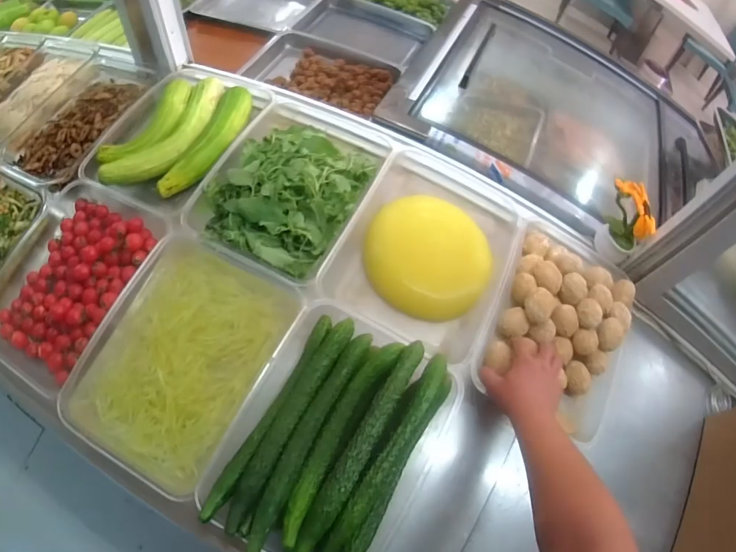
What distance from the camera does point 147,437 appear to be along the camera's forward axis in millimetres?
543

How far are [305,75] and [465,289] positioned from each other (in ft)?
2.08

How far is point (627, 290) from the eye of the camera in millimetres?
736

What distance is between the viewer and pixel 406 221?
801 mm

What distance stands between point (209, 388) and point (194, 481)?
0.440 feet

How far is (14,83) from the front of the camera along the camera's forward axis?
82.9 centimetres

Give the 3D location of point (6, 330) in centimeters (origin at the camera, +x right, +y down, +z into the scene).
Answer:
(-61.2, 7.4, 58.3)

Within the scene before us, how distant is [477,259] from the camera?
773 mm

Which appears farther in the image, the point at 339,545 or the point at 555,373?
the point at 555,373

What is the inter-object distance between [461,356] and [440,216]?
26.1 cm

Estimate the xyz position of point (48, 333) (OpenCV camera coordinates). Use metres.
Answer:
(-0.504, 0.079, 0.581)

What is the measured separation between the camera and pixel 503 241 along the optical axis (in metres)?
0.78

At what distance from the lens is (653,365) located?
2.596 ft

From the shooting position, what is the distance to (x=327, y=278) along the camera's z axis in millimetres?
703

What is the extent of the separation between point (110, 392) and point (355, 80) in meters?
0.85

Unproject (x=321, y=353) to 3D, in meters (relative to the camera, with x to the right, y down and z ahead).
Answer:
(-0.063, 0.107, 0.609)

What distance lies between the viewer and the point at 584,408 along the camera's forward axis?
693mm

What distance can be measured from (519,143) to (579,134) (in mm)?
342

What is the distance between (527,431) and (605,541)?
0.18 metres
